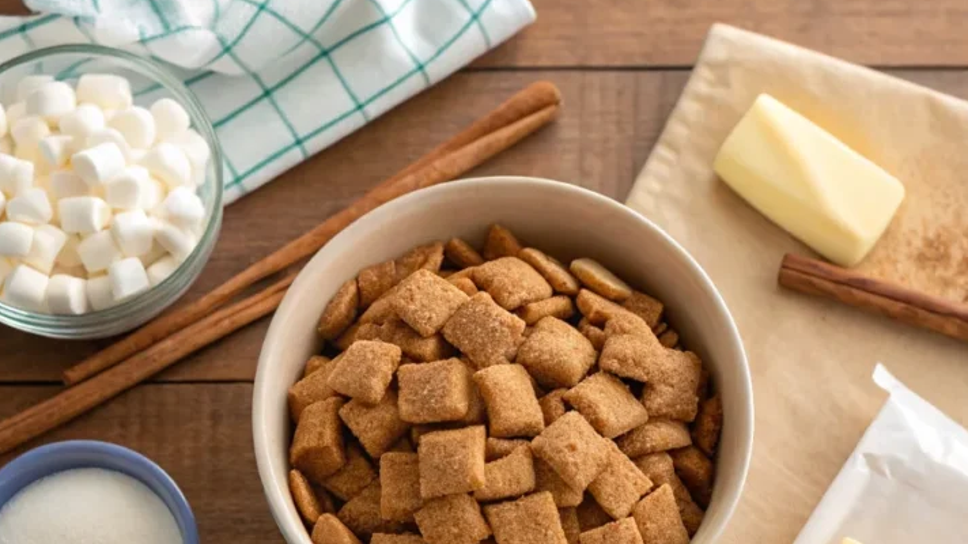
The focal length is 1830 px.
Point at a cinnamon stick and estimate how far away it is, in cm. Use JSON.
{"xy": [318, 233], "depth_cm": 64.5}
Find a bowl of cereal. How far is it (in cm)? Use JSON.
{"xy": [503, 420], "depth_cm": 53.1}
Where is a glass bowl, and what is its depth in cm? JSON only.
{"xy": [70, 71], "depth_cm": 66.7}
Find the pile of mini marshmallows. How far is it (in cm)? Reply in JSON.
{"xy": [75, 195], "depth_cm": 62.0}
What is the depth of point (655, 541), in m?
0.536
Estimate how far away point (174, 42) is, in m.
0.652
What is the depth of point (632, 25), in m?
0.670
